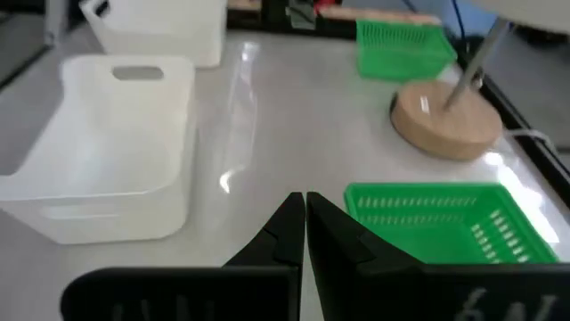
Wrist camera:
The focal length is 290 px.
How far does the surface at (565, 80) lie from the point of view of this shot? Use millimeters.

2354

In terms of depth, which comes first from the camera: the surface at (101, 208) or the surface at (264, 103)?

surface at (101, 208)

Let me know the depth of the surface at (248, 164). Use millimeters.

341

Does the camera see the surface at (390, 185) from a shorter distance than the surface at (549, 104)?

Yes.

Quick one: depth of the surface at (491, 135)? Use millimeters.

365

